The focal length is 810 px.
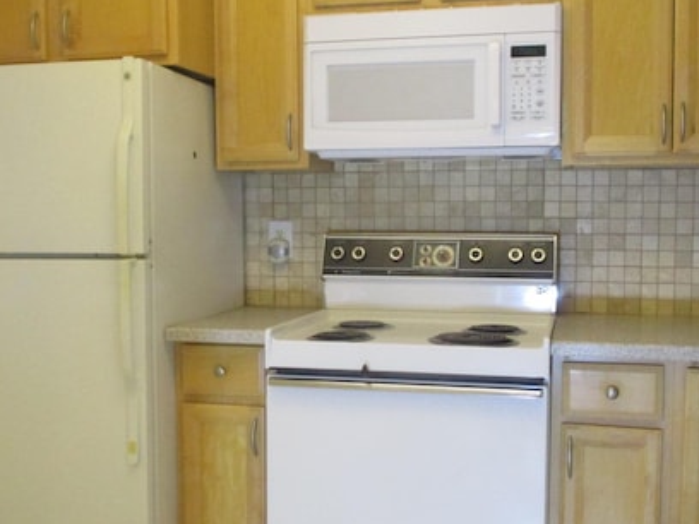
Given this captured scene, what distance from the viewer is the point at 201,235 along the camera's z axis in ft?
7.84

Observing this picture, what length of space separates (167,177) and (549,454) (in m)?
1.22

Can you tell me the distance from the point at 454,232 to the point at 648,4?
843mm

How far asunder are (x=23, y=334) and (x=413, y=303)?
112 centimetres

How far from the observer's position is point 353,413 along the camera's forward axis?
6.61ft

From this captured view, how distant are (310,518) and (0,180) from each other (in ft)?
3.93

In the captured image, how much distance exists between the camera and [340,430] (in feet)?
6.66

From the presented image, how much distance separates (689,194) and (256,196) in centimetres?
136

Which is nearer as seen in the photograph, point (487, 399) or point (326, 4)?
point (487, 399)

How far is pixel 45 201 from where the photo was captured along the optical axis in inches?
83.3

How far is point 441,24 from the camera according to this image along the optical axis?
7.11 feet

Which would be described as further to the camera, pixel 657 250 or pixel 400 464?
pixel 657 250

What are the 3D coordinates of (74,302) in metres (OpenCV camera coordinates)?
(-0.71, 0.11, 2.11)

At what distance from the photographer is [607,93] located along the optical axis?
84.7 inches

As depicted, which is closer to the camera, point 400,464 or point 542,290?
point 400,464

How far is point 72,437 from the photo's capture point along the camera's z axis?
7.00ft

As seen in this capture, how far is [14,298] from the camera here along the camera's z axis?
7.05 feet

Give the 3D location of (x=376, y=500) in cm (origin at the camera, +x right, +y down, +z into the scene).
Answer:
(7, 60, 202)

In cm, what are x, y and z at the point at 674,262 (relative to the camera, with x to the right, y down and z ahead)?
(97, 0, 238)

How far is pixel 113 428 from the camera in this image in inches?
82.9

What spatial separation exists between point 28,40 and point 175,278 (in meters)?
0.83
